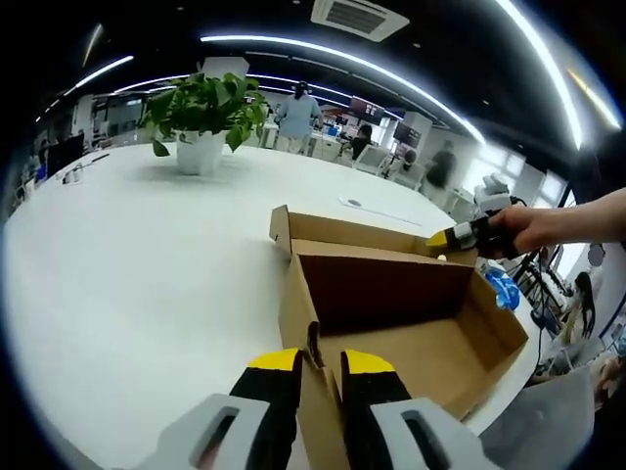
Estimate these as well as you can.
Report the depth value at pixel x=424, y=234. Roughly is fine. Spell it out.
fifty-seven centimetres
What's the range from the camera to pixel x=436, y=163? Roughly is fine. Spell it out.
two hundred sixty-six centimetres
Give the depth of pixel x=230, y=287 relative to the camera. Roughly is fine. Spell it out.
twenty-two centimetres
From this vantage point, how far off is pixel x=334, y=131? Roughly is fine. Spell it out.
four hundred fifty-seven centimetres
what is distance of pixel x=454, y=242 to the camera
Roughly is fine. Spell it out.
twenty-eight centimetres
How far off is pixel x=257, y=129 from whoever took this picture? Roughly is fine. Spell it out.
fifty centimetres
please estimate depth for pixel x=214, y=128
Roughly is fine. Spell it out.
thirty-eight centimetres
